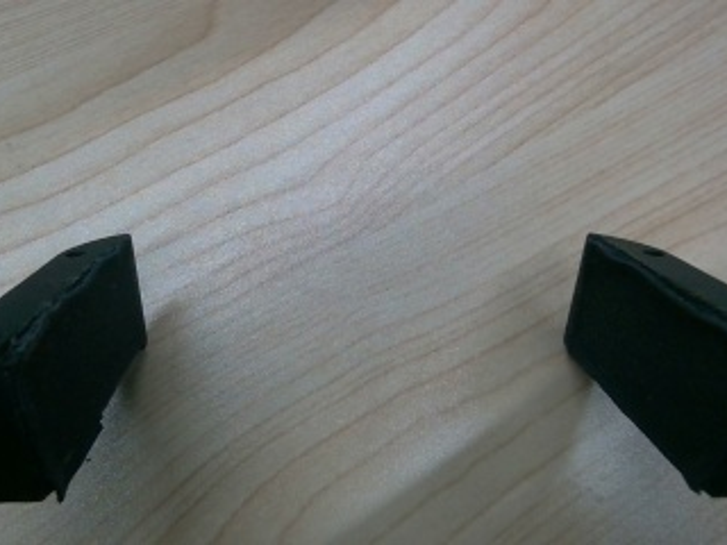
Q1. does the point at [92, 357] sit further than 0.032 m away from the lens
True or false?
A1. true

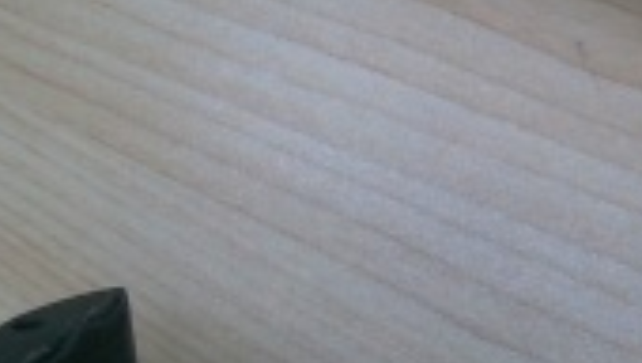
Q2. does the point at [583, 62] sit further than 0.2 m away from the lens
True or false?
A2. false

